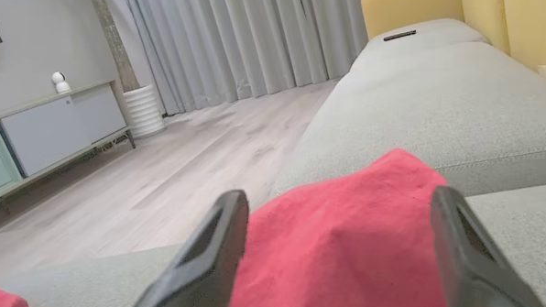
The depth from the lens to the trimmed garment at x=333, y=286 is 23.1 centimetres.
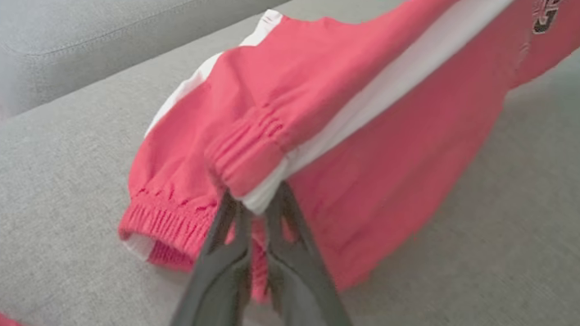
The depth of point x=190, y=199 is 18.0 centimetres.
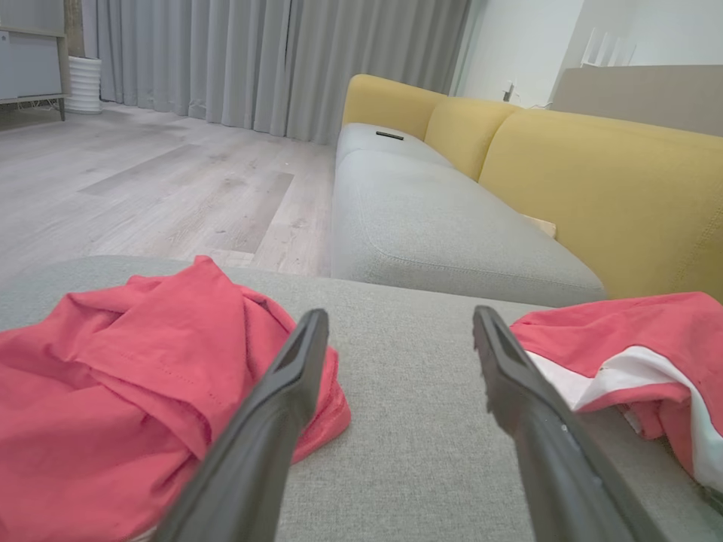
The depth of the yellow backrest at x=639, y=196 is 76.2 centimetres.
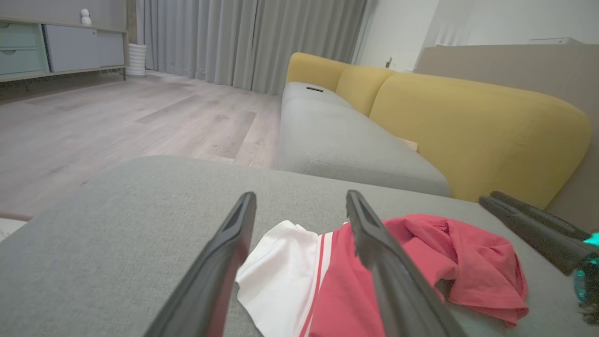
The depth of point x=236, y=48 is 334.2 centimetres.
